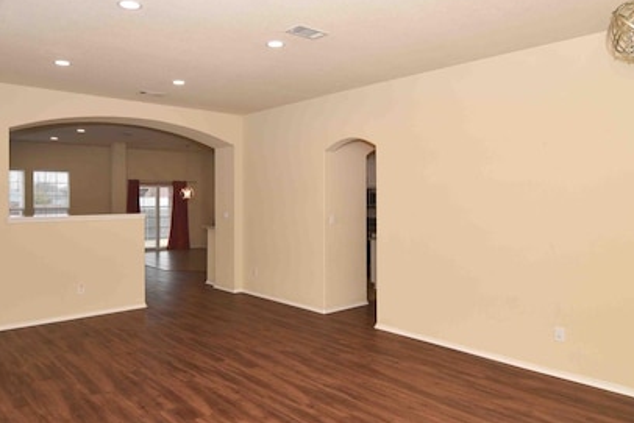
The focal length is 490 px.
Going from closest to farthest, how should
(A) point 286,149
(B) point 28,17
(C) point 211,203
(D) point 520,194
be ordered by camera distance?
(B) point 28,17 → (D) point 520,194 → (A) point 286,149 → (C) point 211,203

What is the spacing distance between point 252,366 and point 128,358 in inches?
46.5

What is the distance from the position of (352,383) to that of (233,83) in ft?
10.7

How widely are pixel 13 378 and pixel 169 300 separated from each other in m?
3.08

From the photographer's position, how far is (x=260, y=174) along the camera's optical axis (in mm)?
7229

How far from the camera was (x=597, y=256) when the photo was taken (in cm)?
409

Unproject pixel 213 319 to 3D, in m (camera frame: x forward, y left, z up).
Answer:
(5.97, 1.28, -1.31)

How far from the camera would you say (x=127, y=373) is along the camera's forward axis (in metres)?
4.13

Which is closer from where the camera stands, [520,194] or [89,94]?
[520,194]

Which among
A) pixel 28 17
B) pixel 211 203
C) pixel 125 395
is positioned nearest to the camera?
pixel 28 17

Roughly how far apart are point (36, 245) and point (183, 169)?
8.27 meters

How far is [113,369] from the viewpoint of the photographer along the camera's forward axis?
4.22 meters

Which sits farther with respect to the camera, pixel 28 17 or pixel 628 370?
pixel 628 370

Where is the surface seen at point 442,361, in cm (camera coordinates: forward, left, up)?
(465, -112, -135)

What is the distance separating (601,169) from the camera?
4.03m

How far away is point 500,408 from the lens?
3687mm

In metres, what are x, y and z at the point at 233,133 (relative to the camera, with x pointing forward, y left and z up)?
(7.38, 1.29, 1.20)

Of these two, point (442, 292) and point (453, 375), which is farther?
point (442, 292)

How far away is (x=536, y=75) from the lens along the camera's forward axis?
4319 millimetres

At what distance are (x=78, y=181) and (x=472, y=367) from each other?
10329mm

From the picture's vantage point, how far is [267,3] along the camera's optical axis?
3063 mm

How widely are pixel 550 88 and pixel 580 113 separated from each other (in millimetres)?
321

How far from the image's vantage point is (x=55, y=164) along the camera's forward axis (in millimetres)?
11183
